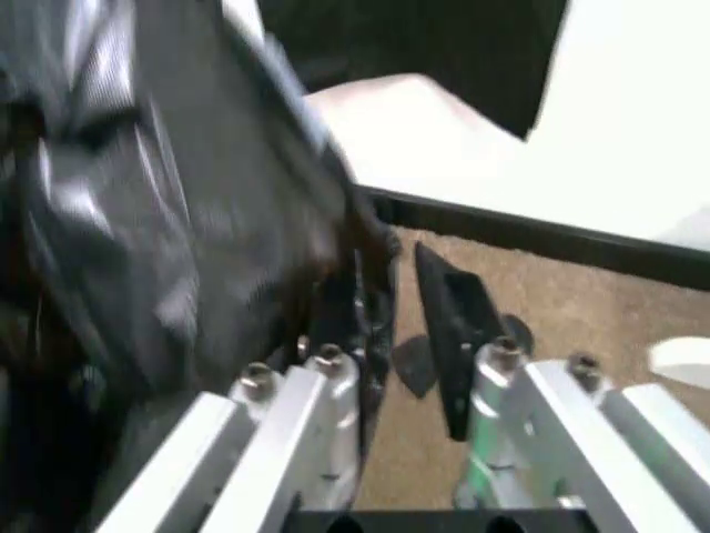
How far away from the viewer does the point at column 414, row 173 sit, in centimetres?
51.2 centimetres
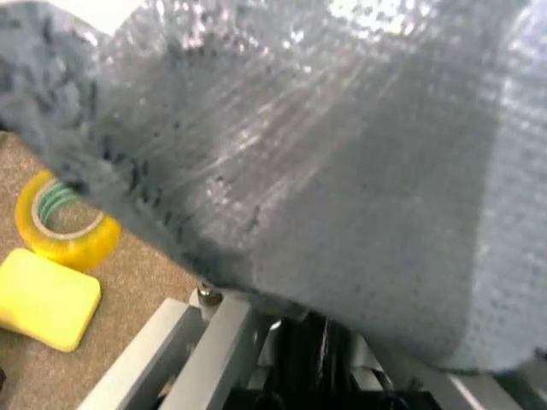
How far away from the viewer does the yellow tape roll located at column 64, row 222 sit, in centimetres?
40.4 centimetres
